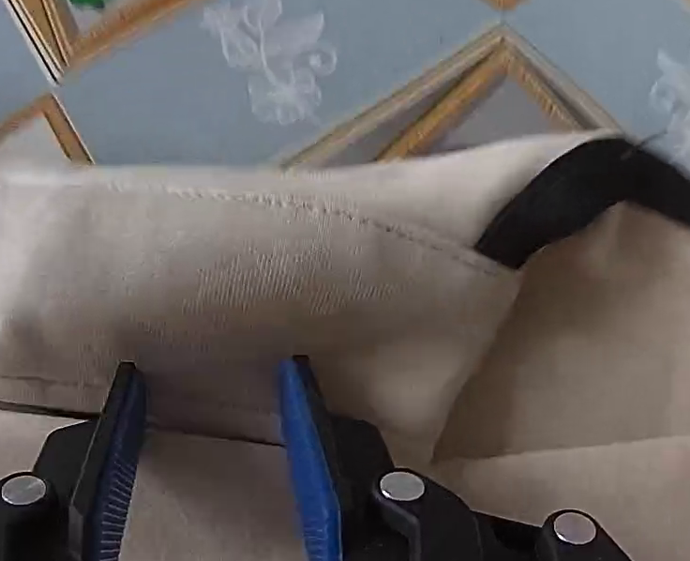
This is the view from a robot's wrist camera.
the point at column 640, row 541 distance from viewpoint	10.9 centimetres
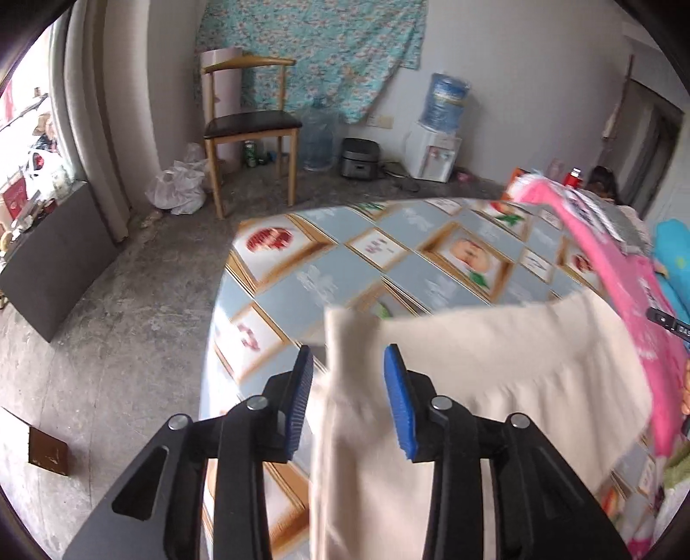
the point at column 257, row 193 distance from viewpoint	127.1 centimetres
